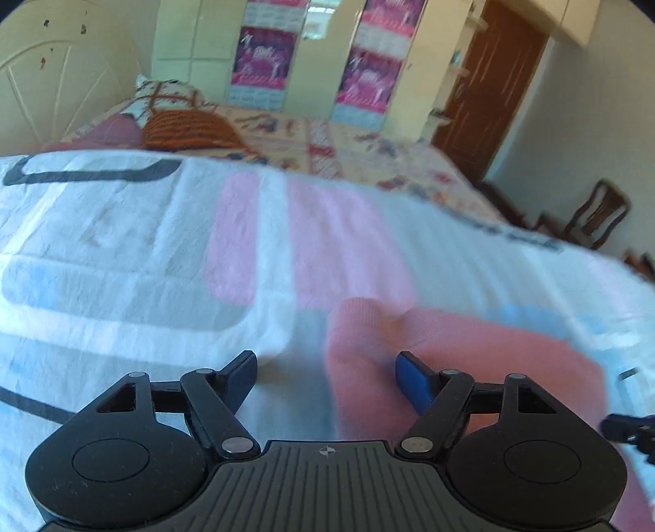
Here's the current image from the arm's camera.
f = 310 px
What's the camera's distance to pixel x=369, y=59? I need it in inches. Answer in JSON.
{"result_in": 64}
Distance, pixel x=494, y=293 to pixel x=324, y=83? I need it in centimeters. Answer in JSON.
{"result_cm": 198}
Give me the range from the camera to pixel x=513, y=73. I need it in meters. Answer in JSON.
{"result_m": 2.05}
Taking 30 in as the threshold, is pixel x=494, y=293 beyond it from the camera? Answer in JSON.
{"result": false}
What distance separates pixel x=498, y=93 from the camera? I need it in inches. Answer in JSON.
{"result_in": 88}
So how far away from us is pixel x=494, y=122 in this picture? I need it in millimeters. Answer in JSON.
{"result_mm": 2465}
